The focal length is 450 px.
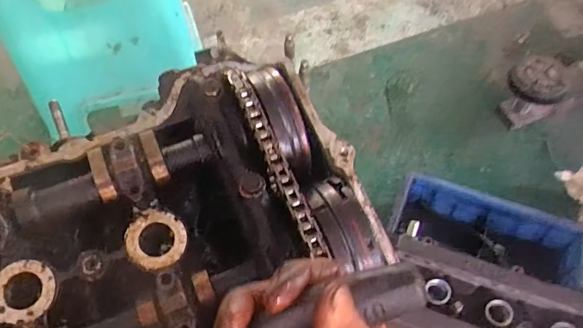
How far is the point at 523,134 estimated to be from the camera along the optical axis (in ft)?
2.967

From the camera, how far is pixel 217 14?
4.009ft

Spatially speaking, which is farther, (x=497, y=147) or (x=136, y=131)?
(x=497, y=147)

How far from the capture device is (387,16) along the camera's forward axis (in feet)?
3.933

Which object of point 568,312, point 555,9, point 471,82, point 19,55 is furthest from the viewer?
point 555,9

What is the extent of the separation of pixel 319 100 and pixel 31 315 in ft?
2.955

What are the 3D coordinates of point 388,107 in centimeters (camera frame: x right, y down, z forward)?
(21.9, -12.7, 103.4)

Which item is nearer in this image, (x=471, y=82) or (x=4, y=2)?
(x=4, y=2)

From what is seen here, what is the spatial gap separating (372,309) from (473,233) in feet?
2.178

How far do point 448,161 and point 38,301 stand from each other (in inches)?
32.92

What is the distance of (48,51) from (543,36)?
3.523 feet

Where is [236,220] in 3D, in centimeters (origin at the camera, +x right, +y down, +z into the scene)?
(-3.8, 3.9, 30.7)

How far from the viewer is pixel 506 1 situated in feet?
3.872

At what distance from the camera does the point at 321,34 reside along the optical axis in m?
1.204

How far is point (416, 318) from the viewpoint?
627 millimetres

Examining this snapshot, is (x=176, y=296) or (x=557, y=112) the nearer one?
(x=176, y=296)

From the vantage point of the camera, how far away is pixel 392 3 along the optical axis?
4.027ft

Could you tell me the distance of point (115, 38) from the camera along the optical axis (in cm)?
79.0

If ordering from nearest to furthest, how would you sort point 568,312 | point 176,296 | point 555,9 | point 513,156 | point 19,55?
point 176,296, point 568,312, point 19,55, point 513,156, point 555,9

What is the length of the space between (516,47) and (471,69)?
5.57 inches

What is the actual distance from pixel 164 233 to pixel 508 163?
810 mm

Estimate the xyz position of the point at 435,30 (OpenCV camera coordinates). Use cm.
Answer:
(35.4, -32.6, 113.7)

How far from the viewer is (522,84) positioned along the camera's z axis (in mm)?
857
